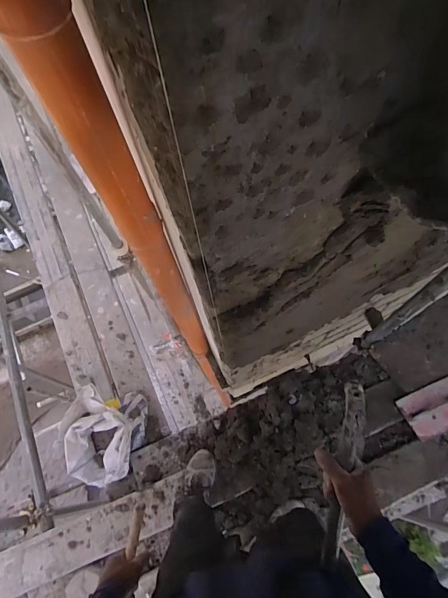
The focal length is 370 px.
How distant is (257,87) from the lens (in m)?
0.36

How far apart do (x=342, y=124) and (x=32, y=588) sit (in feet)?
5.21

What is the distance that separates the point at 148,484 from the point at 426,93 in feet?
4.62

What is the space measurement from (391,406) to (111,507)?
1056mm

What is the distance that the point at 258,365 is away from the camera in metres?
1.90

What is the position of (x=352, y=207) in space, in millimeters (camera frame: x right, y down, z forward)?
(234, -166, 668)

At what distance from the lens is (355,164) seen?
0.56 meters

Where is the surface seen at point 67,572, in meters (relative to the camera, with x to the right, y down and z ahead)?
(-0.518, 0.908, 1.216)

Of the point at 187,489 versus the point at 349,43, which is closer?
the point at 349,43

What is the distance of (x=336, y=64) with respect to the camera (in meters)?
0.38

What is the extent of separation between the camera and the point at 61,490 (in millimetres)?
1455

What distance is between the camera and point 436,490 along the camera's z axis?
1232mm

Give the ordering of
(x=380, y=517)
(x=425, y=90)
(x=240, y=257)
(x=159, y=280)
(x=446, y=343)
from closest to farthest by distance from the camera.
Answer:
1. (x=425, y=90)
2. (x=380, y=517)
3. (x=240, y=257)
4. (x=159, y=280)
5. (x=446, y=343)

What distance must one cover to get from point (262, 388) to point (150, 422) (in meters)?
1.20

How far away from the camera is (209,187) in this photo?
46.2 cm

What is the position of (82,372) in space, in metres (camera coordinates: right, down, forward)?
(-0.598, 0.311, 1.555)

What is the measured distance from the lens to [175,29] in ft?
0.95

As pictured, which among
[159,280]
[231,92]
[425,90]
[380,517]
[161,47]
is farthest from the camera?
[159,280]

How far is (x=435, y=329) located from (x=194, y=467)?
102.7 cm

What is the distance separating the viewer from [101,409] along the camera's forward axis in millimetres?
1340

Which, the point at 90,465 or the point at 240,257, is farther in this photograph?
the point at 90,465

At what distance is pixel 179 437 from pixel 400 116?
1.28 meters

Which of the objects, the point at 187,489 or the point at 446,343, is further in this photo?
the point at 446,343
